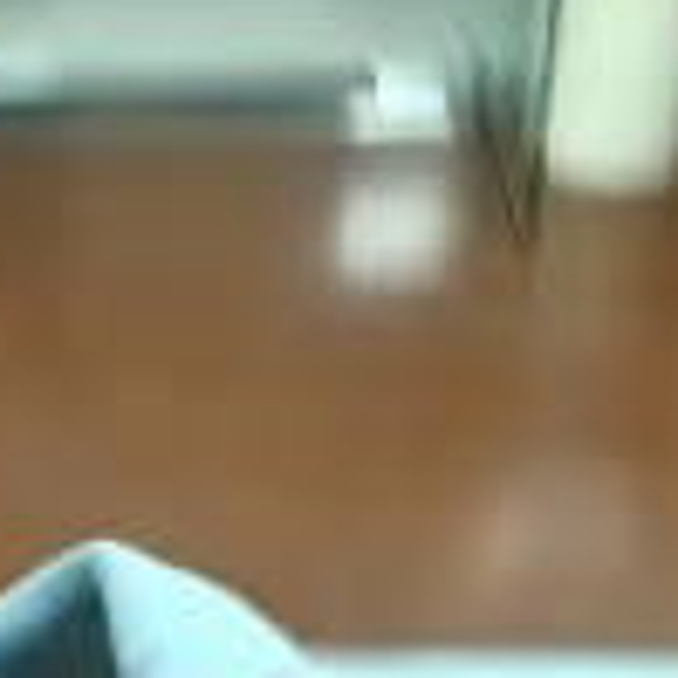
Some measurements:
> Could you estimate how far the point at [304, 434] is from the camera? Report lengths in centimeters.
105.2 centimeters
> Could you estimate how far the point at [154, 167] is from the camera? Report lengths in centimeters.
131.9 centimeters
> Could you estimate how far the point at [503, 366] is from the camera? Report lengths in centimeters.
112.1 centimeters
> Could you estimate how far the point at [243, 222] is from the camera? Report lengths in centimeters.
125.4 centimeters
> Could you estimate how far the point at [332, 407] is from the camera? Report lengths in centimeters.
107.7 centimeters
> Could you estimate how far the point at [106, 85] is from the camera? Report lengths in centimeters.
138.9 centimeters
